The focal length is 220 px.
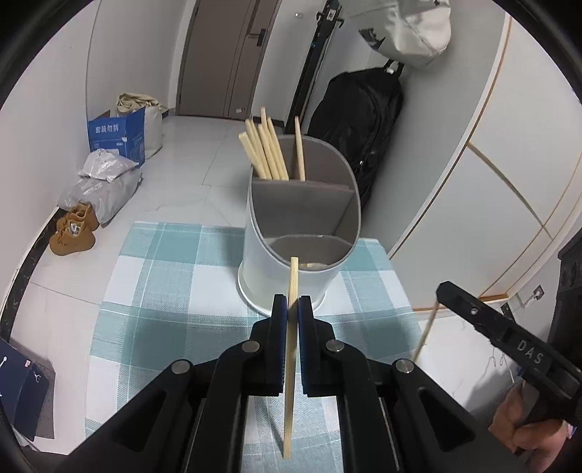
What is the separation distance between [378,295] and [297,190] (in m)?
0.22

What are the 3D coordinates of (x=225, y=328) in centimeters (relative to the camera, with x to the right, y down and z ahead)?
(-7.4, 9.0, 23.7)

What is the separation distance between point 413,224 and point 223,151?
1.49 metres

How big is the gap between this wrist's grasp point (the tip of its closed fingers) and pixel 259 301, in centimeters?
12.4

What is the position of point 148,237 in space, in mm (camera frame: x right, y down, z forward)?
(-214, -17, 289)

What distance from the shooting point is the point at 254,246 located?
0.644 feet

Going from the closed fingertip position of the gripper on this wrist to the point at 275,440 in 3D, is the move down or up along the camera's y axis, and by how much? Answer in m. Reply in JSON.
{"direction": "down", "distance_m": 0.152}

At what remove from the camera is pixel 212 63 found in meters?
1.62

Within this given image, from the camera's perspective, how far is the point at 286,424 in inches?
4.14

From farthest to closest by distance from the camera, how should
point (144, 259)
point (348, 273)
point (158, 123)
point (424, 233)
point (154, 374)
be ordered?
1. point (158, 123)
2. point (424, 233)
3. point (348, 273)
4. point (144, 259)
5. point (154, 374)

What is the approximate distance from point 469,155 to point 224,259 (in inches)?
17.89

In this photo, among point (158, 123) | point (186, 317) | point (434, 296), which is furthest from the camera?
point (158, 123)

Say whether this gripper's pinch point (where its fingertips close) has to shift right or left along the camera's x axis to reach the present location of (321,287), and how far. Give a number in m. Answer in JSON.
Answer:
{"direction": "right", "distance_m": 0.033}

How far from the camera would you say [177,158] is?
1296 mm

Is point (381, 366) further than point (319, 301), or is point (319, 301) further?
point (319, 301)

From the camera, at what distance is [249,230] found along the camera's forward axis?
198 mm

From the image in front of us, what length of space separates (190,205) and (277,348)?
107.1 centimetres

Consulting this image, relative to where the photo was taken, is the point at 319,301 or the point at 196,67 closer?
the point at 319,301

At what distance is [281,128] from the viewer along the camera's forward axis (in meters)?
2.16

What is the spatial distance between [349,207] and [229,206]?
3.037 feet

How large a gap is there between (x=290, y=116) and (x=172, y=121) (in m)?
1.22

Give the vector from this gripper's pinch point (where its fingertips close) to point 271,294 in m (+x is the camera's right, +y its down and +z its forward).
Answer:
(-0.019, 0.012, 0.096)

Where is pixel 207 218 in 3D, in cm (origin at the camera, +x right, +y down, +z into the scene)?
(-38.0, -13.7, 96.9)

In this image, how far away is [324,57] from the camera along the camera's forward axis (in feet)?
3.29

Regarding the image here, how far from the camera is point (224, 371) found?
63mm

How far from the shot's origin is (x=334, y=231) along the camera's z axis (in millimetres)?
259

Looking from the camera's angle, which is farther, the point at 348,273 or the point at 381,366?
the point at 348,273
